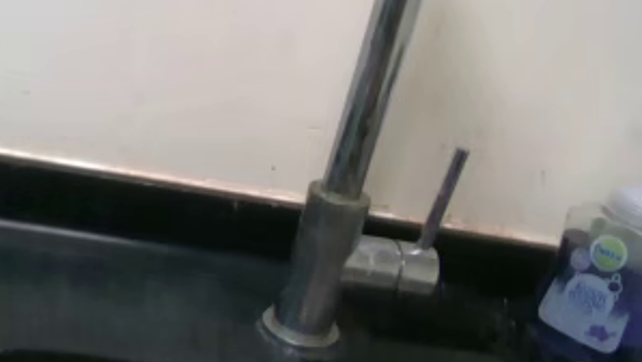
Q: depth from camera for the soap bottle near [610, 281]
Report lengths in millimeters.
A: 455
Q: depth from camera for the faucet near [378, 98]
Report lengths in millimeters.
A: 377
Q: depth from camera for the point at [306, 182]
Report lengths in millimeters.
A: 497
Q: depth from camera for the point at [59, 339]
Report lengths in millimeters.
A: 353
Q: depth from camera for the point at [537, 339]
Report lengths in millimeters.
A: 487
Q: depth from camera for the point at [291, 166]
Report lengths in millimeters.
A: 492
